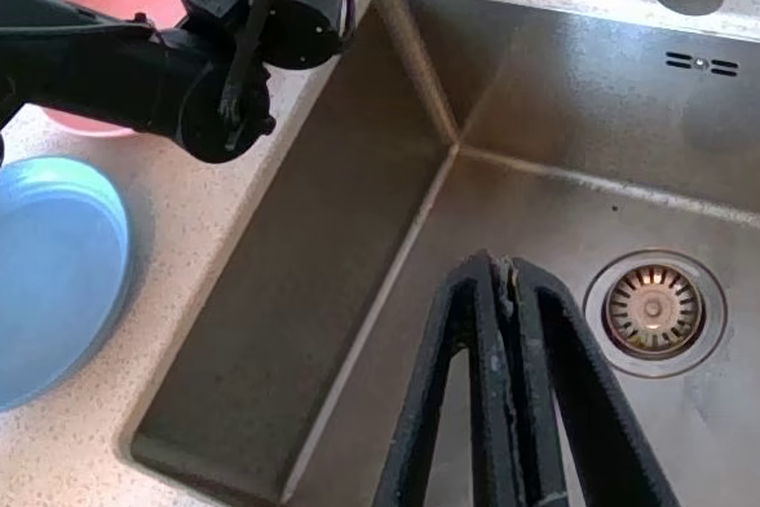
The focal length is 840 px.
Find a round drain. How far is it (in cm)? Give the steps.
Pixel: (653, 298)
Edge pixels: (631, 255), (685, 371)
Span in pixels = sqrt((685 - 631)^2 + (371 - 255)^2) = 128 px
Physical span ≈ 10.8 cm
Distance = focal length * physical span / span in pixels = 840 * 10.8 / 128 = 70.9 cm
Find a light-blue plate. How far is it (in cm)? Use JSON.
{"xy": [14, 278], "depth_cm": 60.4}
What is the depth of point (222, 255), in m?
0.572
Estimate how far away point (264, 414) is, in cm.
65.0
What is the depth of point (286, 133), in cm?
59.9
